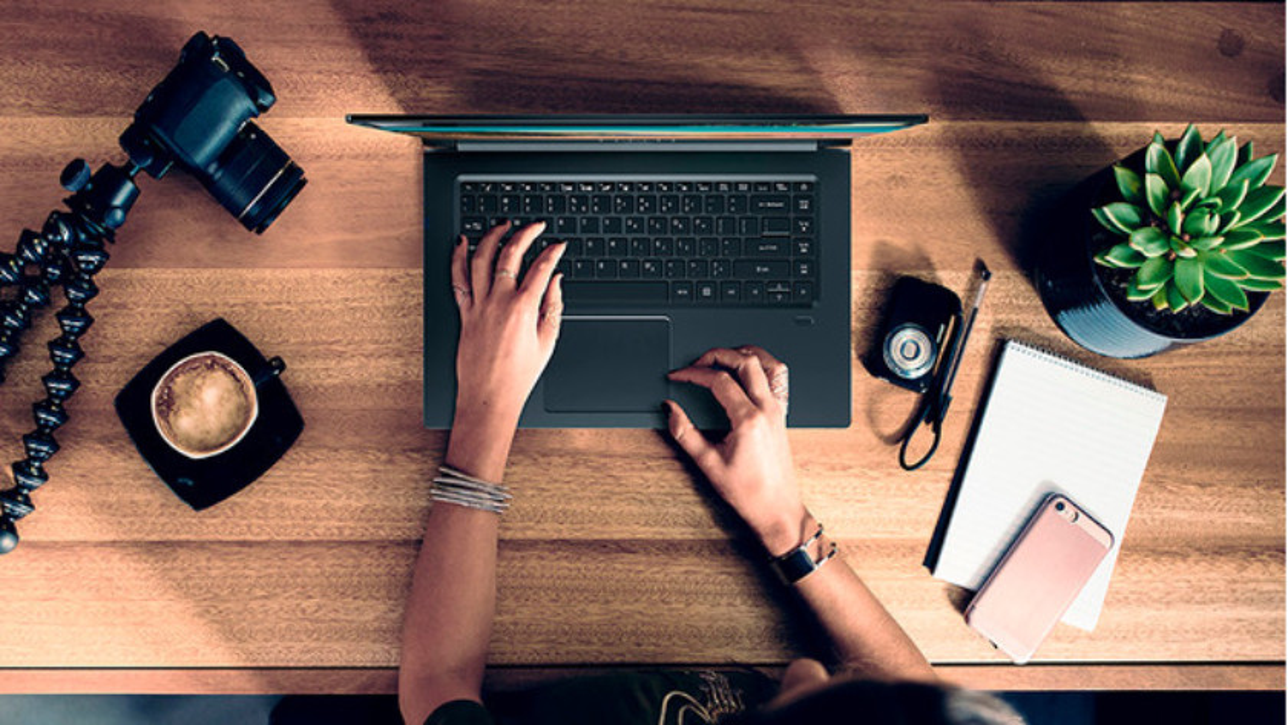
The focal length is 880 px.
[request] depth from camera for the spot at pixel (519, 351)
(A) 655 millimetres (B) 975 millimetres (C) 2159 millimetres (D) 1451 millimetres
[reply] (A) 655 millimetres
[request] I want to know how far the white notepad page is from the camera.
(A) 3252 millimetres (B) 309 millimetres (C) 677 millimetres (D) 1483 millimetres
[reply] (C) 677 millimetres
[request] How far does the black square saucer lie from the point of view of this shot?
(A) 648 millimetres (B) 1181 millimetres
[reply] (A) 648 millimetres
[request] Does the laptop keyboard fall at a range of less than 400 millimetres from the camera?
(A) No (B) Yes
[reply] (A) No
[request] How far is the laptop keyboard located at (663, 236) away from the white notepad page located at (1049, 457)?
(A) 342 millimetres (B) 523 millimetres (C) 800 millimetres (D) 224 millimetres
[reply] (A) 342 millimetres
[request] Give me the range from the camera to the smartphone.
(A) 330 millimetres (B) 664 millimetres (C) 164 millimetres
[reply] (B) 664 millimetres
